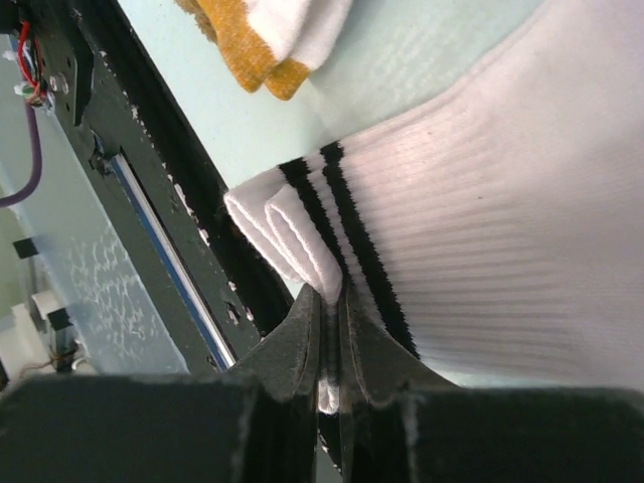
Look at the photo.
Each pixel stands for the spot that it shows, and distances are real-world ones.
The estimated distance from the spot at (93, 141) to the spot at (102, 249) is 115 mm.
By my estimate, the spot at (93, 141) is 297 mm from the camera.
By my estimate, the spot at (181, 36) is 191 mm from the camera.
